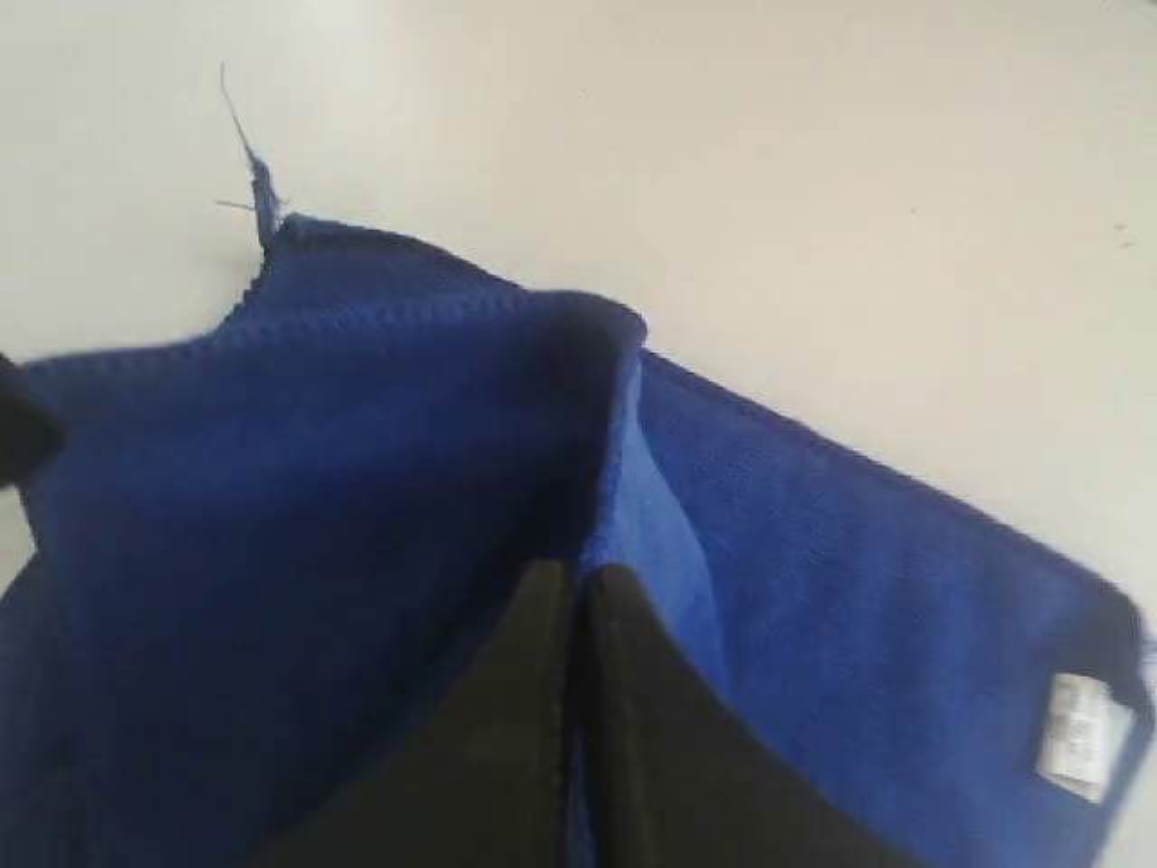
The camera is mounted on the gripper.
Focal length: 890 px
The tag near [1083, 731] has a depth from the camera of 22.9 centimetres.
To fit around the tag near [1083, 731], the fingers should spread 1.9 centimetres.
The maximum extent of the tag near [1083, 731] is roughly 2.9 centimetres.
